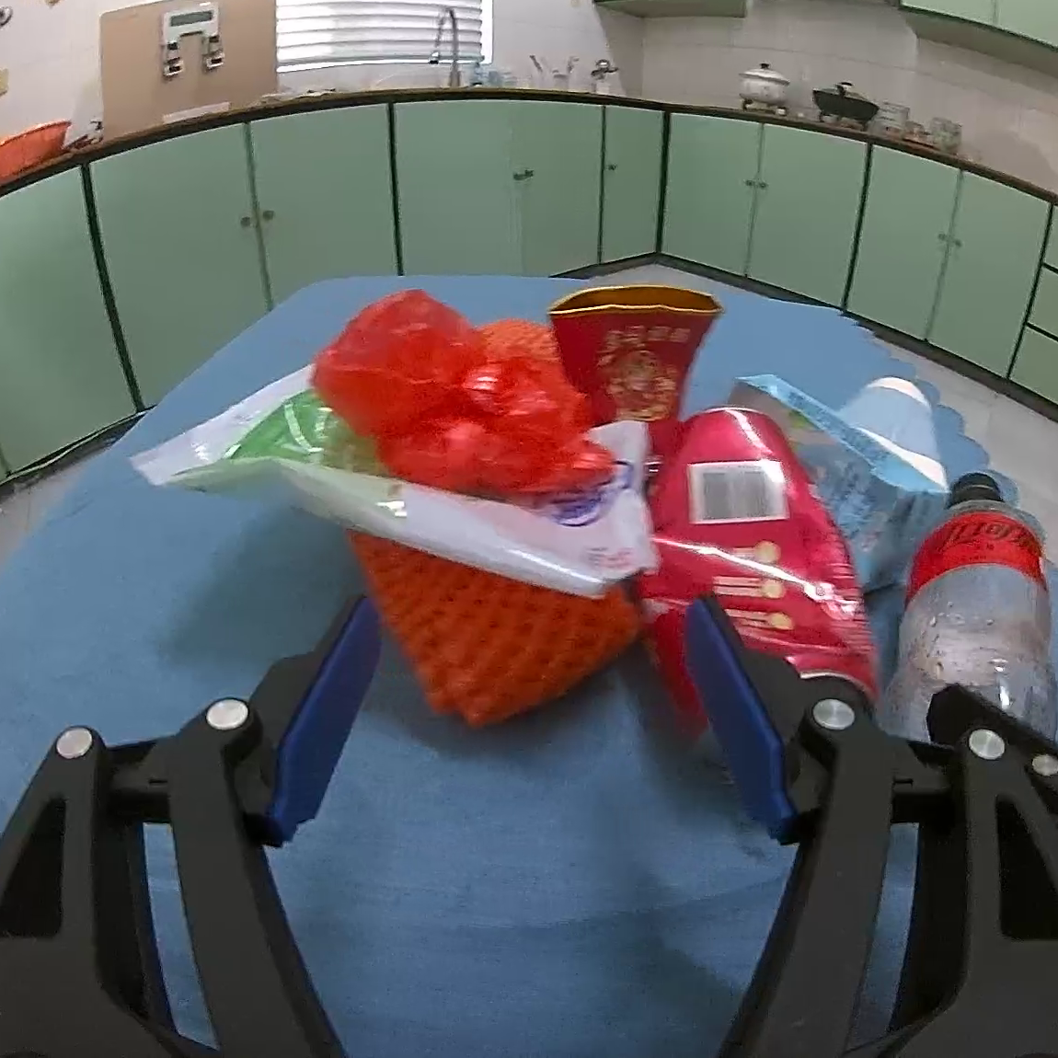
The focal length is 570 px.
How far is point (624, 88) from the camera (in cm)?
257.1
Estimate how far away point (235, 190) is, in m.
1.187
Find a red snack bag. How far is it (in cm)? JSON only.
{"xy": [742, 528], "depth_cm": 20.0}
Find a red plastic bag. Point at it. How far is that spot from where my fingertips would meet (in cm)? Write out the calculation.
Where the fingertips would meet: at (534, 614), depth ≈ 13.1 cm
Red plastic bag: at (462, 408), depth ≈ 18.5 cm
Ahead = object depth - fingertip depth = 18.5 - 13.1 = 5.4 cm
Right of the fingertips ≈ -2.4 cm
Down from the fingertips ≈ -5.4 cm
Total distance = √(ahead² + right² + down²) = √(5.4² + (-2.4)² + (-5.4)²) = 8.0 cm
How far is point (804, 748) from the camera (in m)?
0.069
